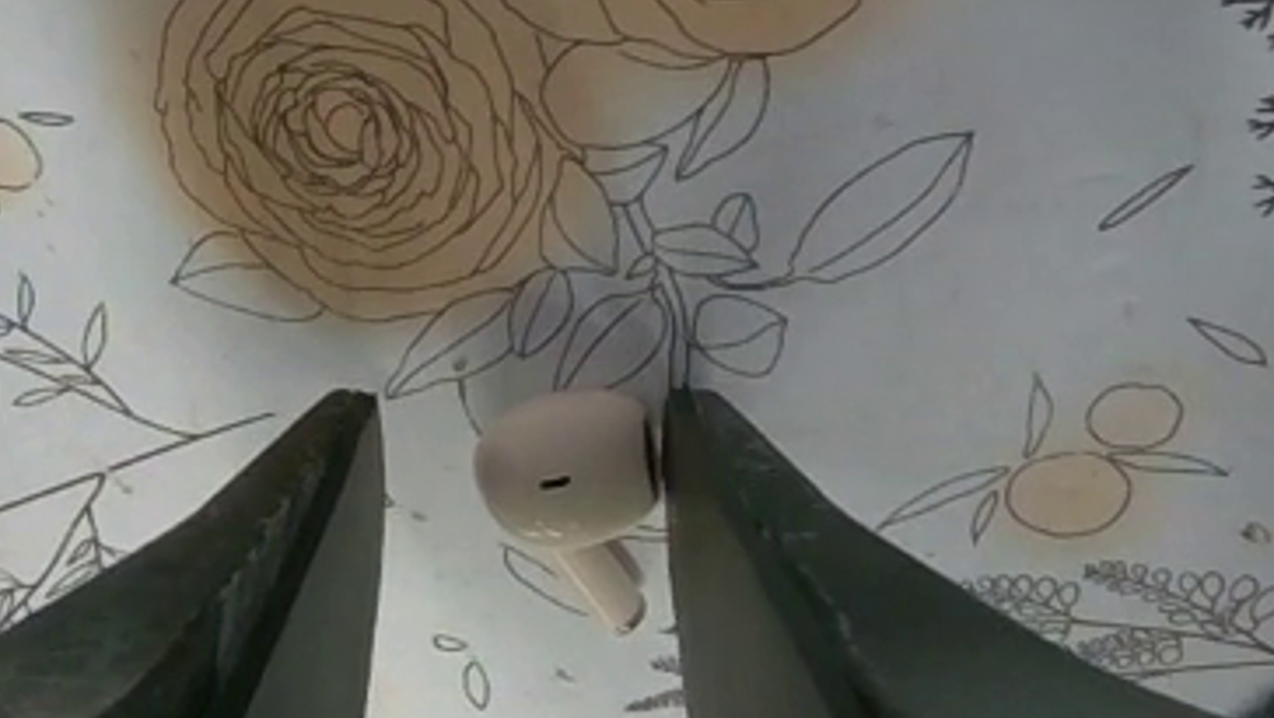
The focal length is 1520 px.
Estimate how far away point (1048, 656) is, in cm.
8.3
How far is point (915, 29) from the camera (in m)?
0.127
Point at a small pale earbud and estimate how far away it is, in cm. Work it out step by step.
Location: (561, 453)
Edges: (491, 511), (645, 511)
Span in the image = 645 - 491 = 154 px
Physical span: about 1.5 cm
Depth = focal length * physical span / span in the image = 1520 * 1.5 / 154 = 14.8 cm
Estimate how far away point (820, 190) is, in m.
0.136
